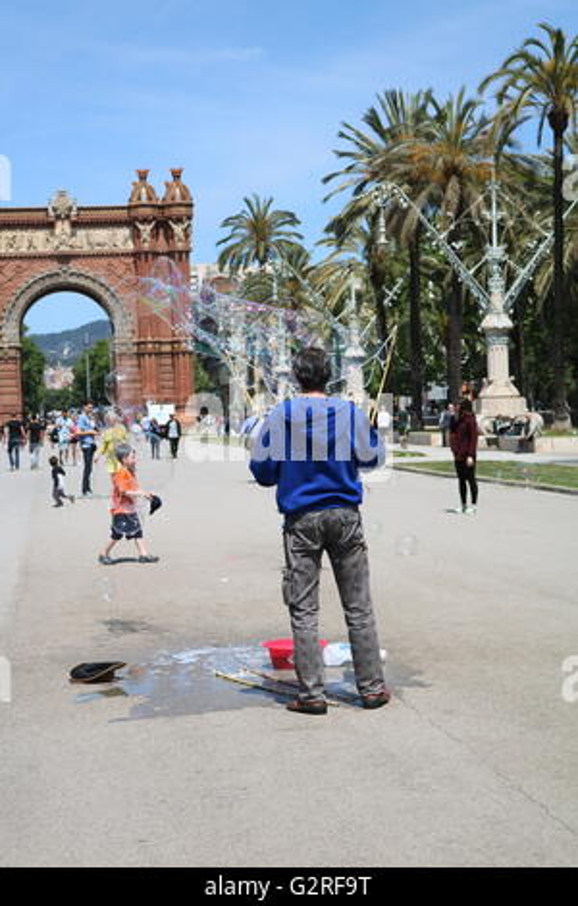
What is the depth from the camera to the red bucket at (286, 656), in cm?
756.2
